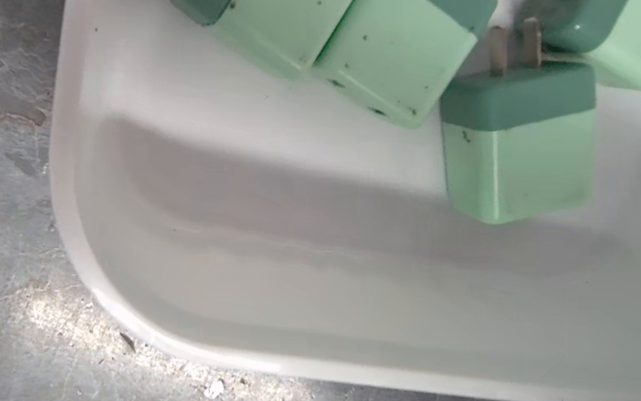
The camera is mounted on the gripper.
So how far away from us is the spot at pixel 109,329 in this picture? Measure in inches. Approx. 7.5 inches
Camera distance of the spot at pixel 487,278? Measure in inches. Approx. 9.5 inches
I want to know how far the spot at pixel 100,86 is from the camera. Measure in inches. Approx. 6.7 inches
